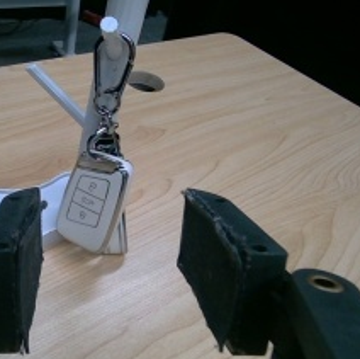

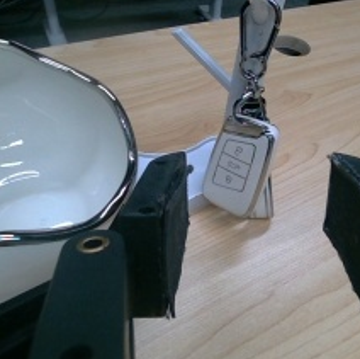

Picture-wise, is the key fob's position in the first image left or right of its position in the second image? left
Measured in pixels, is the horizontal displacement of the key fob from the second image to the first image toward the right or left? left
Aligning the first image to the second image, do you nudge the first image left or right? right
